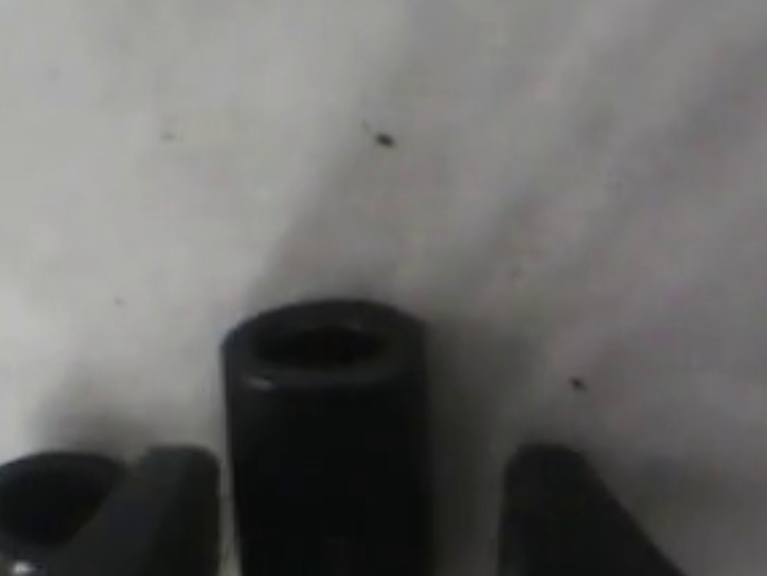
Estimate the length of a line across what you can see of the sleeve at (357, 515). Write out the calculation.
Real size ≈ 1.8 cm
Endpoints: (234, 521), (433, 512)
Size in pixels = √((433 - 234)² + (521 - 512)²) = 199 px
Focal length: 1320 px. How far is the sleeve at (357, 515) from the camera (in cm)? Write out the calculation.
Distance from the camera = focal length · real size / size in pixels = 1320 · 1.8 / 199 = 11.9 cm
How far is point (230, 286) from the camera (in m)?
0.127
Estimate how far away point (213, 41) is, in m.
0.120
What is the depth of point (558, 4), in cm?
11.0
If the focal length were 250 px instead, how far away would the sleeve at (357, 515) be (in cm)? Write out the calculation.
Distance from the camera = focal length · real size / size in pixels = 250 · 1.8 / 199 = 2.3 cm
